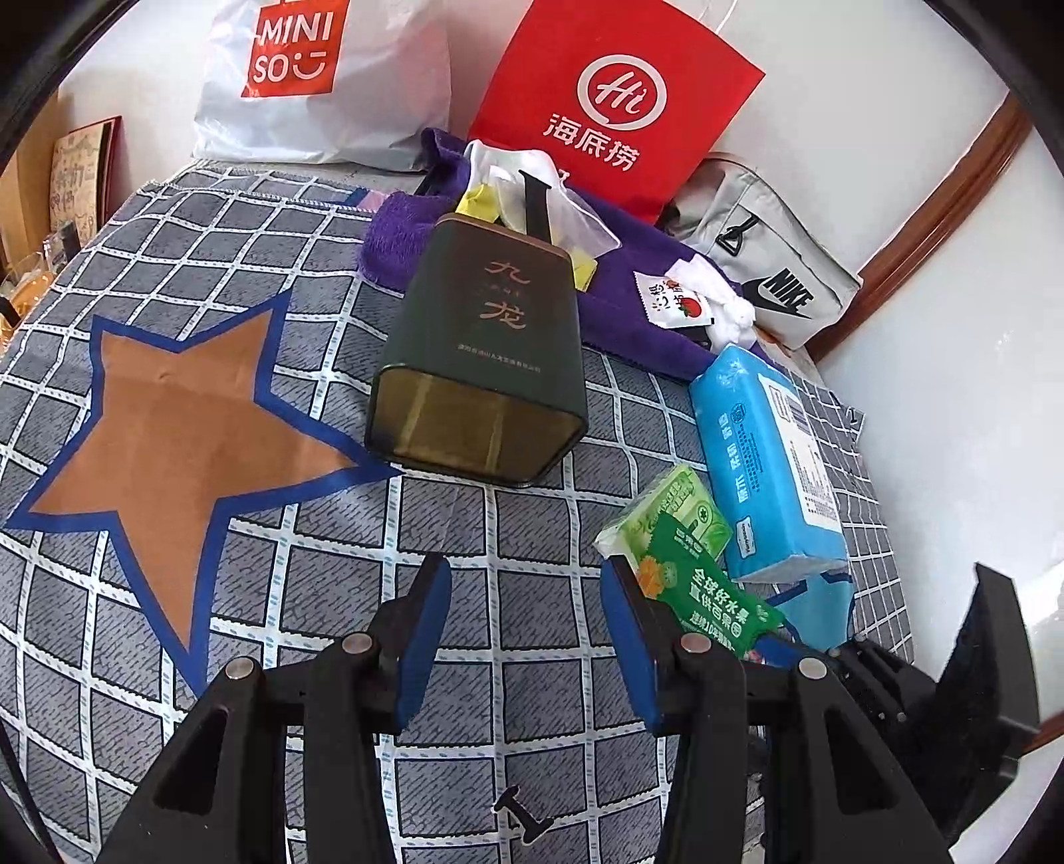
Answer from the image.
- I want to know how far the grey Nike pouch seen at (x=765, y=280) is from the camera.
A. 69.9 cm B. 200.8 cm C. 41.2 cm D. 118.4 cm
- C
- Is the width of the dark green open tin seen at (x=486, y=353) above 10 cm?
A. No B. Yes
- A
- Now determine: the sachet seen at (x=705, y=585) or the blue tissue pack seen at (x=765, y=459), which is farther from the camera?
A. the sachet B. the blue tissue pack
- B
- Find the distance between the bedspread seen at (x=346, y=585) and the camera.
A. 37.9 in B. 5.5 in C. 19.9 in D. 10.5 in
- B
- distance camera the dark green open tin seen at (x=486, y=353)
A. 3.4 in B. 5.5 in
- B
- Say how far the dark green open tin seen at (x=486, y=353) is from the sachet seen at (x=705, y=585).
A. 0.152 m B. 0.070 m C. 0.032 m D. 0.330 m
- A
